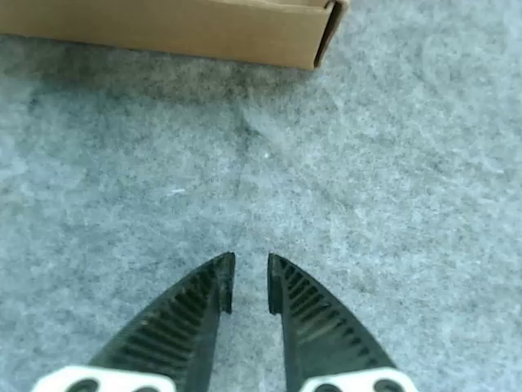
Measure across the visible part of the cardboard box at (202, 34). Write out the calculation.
Actual size: about 12.6 cm
Opposite edges: (16, 34), (333, 34)
Size in the image = 333 - 16 = 317 px
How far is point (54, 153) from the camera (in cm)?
14.3
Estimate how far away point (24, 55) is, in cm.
15.0
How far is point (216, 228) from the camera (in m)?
0.140
